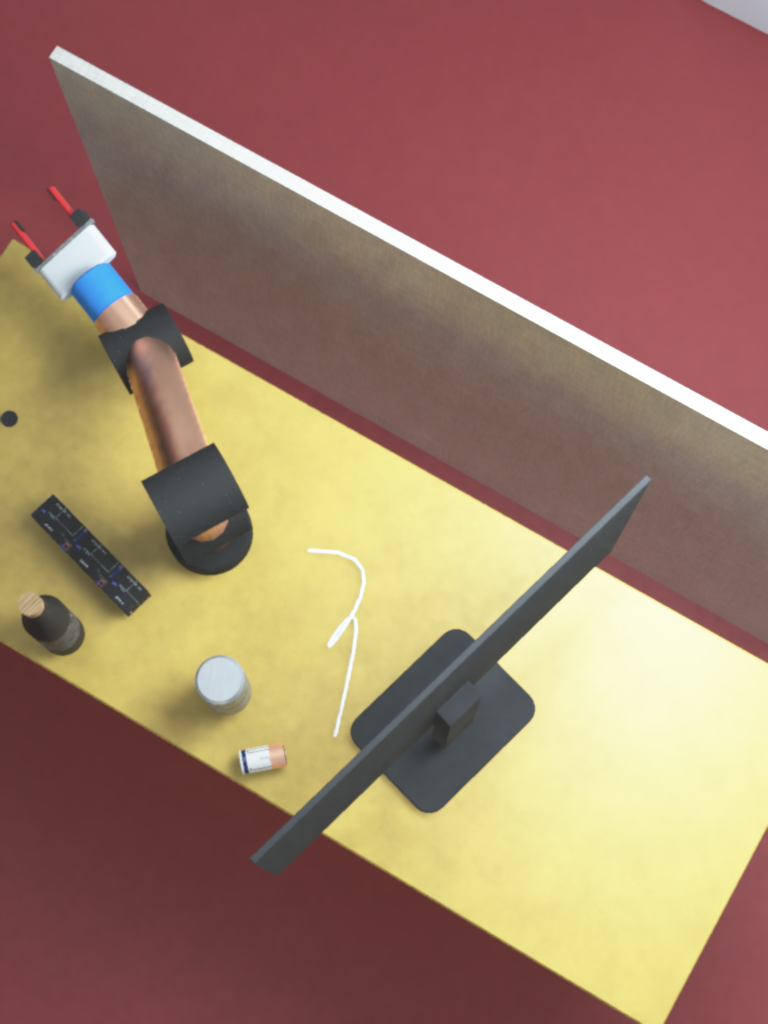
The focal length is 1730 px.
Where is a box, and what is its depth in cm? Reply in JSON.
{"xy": [91, 555], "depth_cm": 240.7}
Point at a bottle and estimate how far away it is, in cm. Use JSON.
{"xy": [51, 623], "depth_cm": 225.6}
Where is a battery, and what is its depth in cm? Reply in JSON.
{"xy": [263, 758], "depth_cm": 234.3}
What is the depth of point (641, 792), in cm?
236.2
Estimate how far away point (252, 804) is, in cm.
302.7
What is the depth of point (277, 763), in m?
2.346
